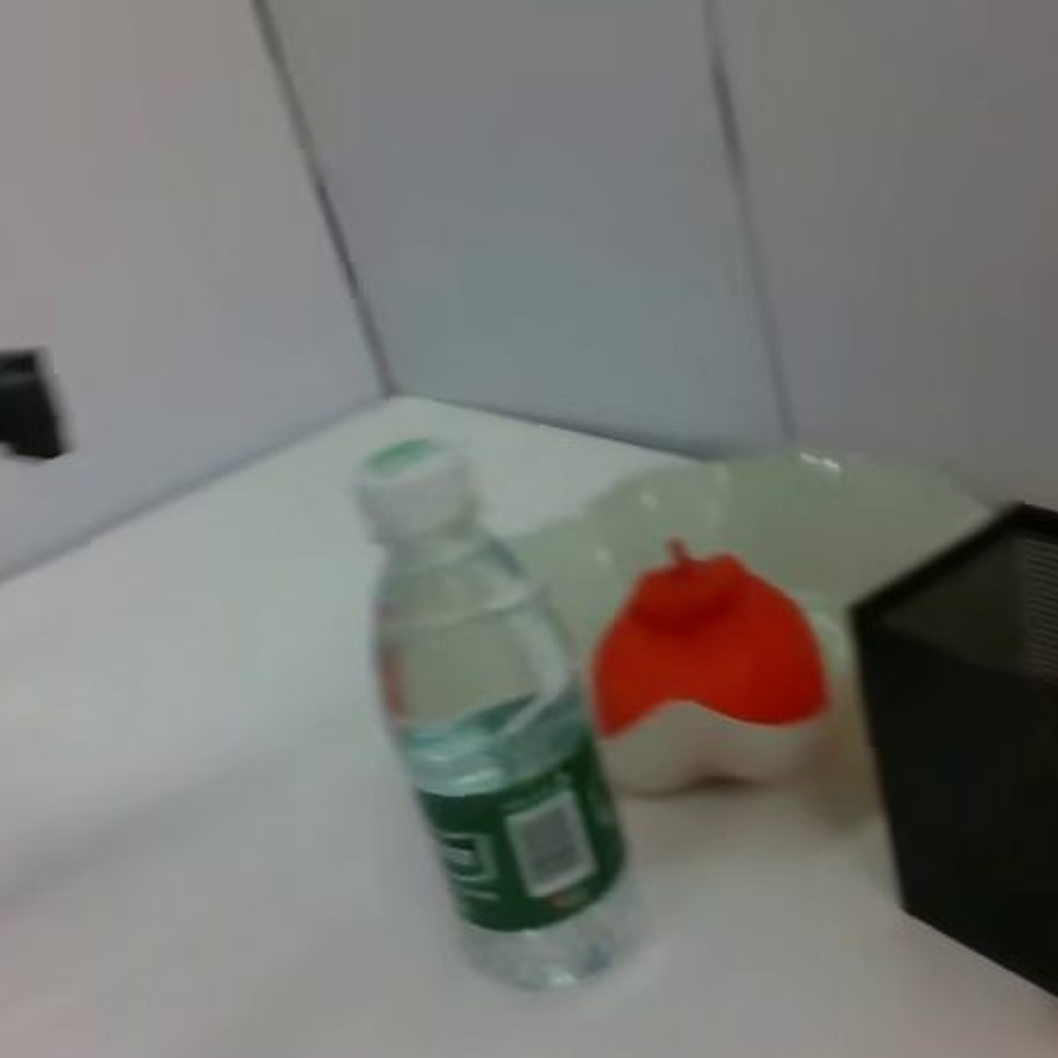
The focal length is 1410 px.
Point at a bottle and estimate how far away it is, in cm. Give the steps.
Location: (484, 701)
Opposite edges: (397, 444), (577, 982)
Apparent span = √((577 - 397)² + (982 - 444)²) = 567 px
True span ≈ 17.9 cm
Distance from the camera = focal length · true span / apparent span = 1410 · 17.9 / 567 = 44.5 cm
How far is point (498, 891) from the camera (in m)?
0.428
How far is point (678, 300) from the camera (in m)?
0.749
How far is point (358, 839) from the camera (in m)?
0.554
